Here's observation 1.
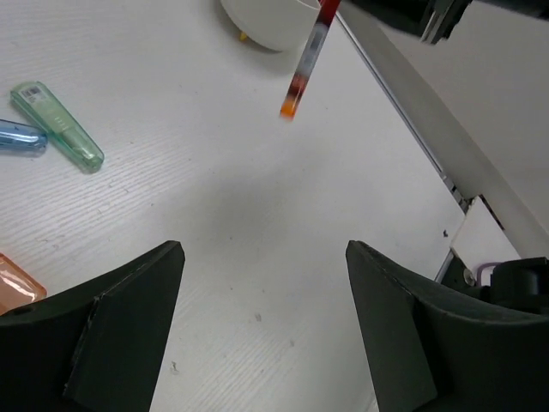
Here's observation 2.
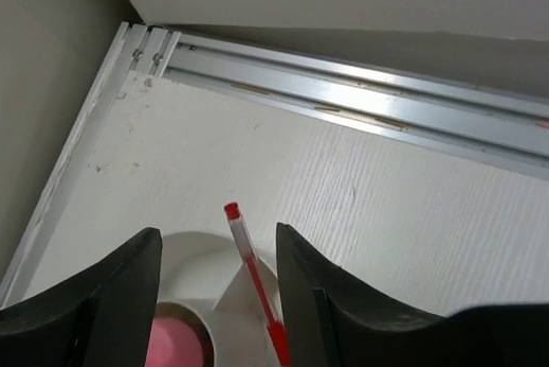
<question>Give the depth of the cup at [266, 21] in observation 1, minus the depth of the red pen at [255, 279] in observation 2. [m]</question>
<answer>0.163 metres</answer>
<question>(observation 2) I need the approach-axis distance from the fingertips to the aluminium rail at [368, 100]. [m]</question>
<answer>about 0.206 metres</answer>
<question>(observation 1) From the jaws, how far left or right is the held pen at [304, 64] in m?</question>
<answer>right by 0.023 metres</answer>
